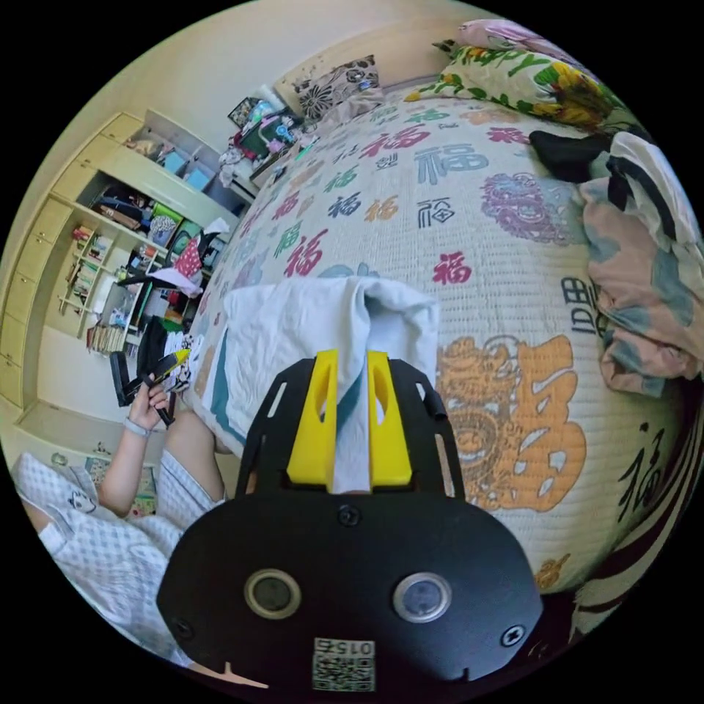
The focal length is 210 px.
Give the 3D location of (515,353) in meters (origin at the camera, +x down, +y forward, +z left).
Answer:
(-0.004, 0.152, -0.145)

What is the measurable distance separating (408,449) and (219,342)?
52.7 centimetres

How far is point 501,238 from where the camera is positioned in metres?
0.175

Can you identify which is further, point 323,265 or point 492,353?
point 323,265

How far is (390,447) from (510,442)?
0.145m

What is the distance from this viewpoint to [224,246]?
188.3 cm

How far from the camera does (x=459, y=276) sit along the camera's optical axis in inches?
7.70

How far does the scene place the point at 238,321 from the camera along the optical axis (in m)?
0.435

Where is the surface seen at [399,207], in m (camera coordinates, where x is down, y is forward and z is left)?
(-0.231, 0.265, -0.071)

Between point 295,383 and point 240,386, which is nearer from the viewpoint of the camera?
point 295,383

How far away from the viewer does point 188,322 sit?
2.055 metres

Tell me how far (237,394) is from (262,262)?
1.069ft

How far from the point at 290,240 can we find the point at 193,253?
966 millimetres

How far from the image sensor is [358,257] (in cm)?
27.9

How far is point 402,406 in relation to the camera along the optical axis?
0.082m

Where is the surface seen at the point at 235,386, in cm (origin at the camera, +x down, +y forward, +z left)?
(5.9, 37.4, 23.7)

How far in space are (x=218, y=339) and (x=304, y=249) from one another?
34.7 centimetres

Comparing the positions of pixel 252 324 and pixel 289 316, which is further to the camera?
pixel 252 324

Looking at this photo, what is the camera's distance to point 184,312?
6.372 feet

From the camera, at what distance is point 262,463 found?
0.061m

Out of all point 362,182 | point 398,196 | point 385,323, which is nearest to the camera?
point 385,323

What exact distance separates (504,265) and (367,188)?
0.304 metres

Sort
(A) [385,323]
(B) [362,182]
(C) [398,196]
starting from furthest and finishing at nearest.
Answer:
1. (B) [362,182]
2. (C) [398,196]
3. (A) [385,323]
